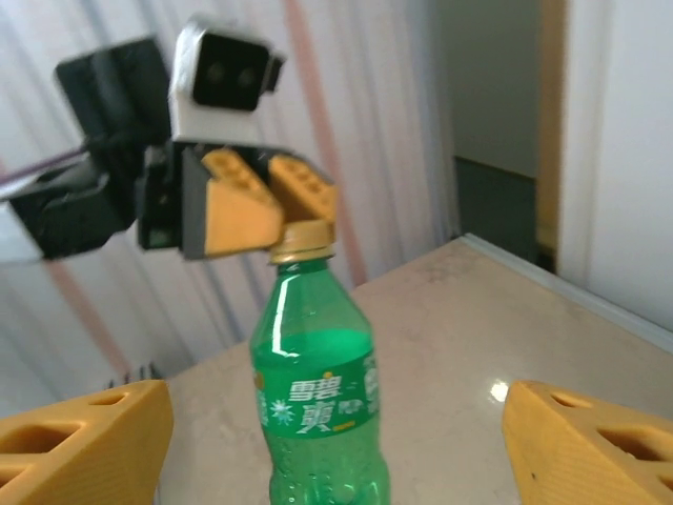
When handing tools across in bottom-to-top image order, which of the lime-label bottle at 311,344 or the pale yellow cap at 307,239 passes over first?
Answer: The lime-label bottle
Viewed upside down, would the lime-label bottle at 311,344 look higher in the photo than the pale yellow cap at 307,239?
Answer: Yes
